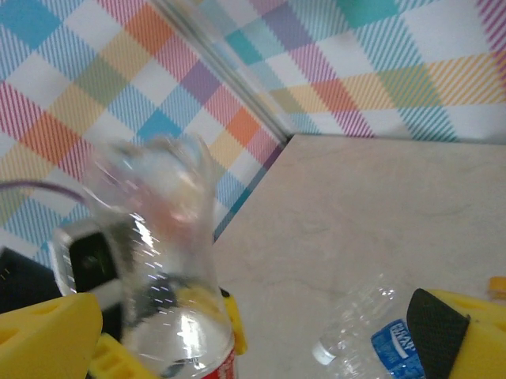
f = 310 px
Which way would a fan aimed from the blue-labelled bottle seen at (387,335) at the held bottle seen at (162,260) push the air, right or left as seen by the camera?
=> Left
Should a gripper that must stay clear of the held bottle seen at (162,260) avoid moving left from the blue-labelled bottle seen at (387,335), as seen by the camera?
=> Yes
